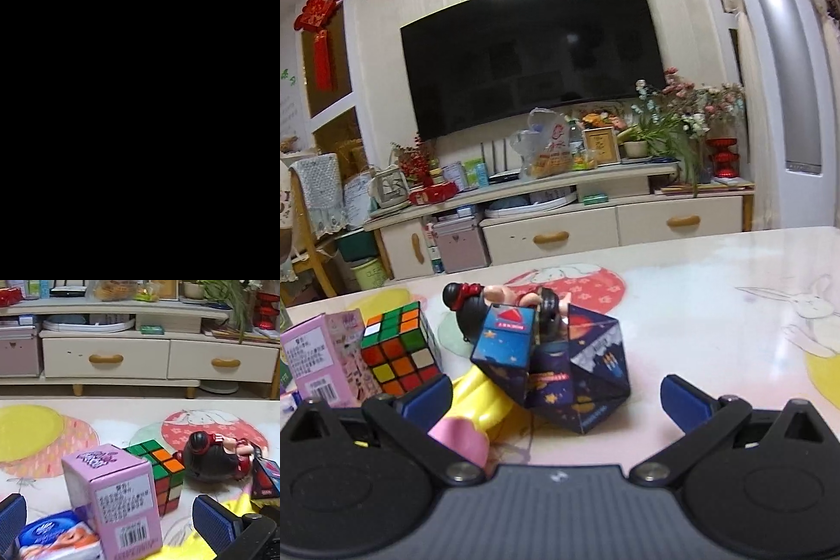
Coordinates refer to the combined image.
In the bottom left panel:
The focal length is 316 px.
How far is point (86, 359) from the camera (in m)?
1.28
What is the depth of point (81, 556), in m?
0.17
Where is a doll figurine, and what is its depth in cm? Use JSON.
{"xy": [216, 455], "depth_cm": 27.8}
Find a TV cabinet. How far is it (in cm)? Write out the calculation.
Location: (107, 351)
Edge pixels: (101, 384), (103, 302)
Apparent size = √((103 − 101)² + (384 − 302)²) = 82 px
Actual size ≈ 34.3 cm
Depth = focal length × actual size / apparent size = 316 × 34.3 / 82 = 132.2 cm
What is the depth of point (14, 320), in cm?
121.2
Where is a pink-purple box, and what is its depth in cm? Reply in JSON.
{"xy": [112, 498], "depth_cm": 18.0}
